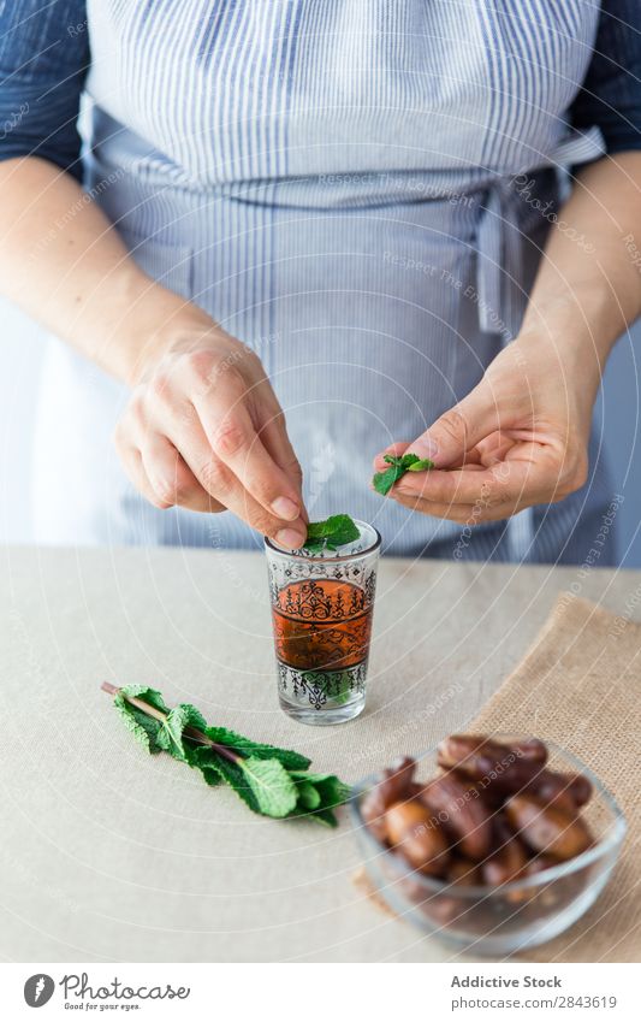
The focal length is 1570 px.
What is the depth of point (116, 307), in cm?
94.7
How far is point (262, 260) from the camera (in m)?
1.032
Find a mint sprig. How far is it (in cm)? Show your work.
Location: (230, 756)
Endpoints: (102, 686), (333, 809)
Apparent size = sqrt((333 - 102)^2 + (809 - 686)^2) = 262 px
Real size ≈ 13.3 cm
Distance from the camera = focal length * real size / apparent size = 1570 * 13.3 / 262 = 79.7 cm
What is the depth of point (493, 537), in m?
1.086
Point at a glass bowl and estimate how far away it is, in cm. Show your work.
Location: (509, 901)
Endpoints: (377, 891), (615, 862)
Apparent size = sqrt((615 - 377)^2 + (891 - 862)^2) = 240 px
Real size ≈ 10.6 cm
Distance from the camera = focal length * real size / apparent size = 1570 * 10.6 / 240 = 69.3 cm
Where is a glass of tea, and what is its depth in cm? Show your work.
Location: (322, 625)
Endpoints: (318, 721), (356, 521)
Apparent size = sqrt((356 - 318)^2 + (721 - 521)^2) = 204 px
Real size ≈ 10.9 cm
Distance from the camera = focal length * real size / apparent size = 1570 * 10.9 / 204 = 83.9 cm
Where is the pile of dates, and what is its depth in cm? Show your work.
Location: (481, 821)
Endpoints: (363, 819), (585, 821)
Apparent size = sqrt((585 - 363)^2 + (821 - 819)^2) = 222 px
Real size ≈ 9.8 cm
Distance from the camera = focal length * real size / apparent size = 1570 * 9.8 / 222 = 69.3 cm
